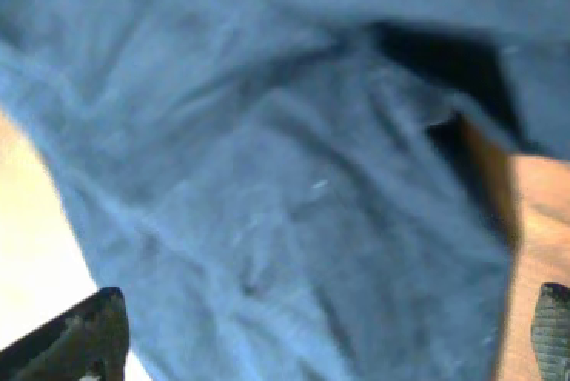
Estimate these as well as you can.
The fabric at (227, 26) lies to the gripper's left.
